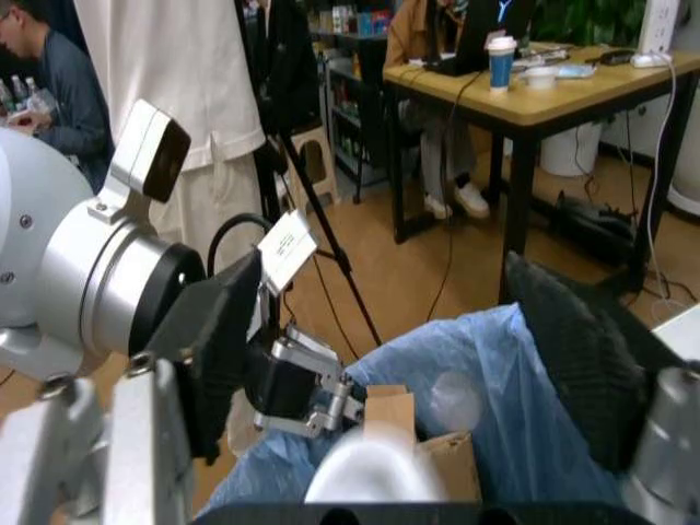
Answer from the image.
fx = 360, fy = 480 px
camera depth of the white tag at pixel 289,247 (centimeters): 23
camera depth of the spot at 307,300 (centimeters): 187
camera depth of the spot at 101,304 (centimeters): 23
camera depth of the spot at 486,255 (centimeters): 192
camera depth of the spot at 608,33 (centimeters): 193
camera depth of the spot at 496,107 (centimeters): 112
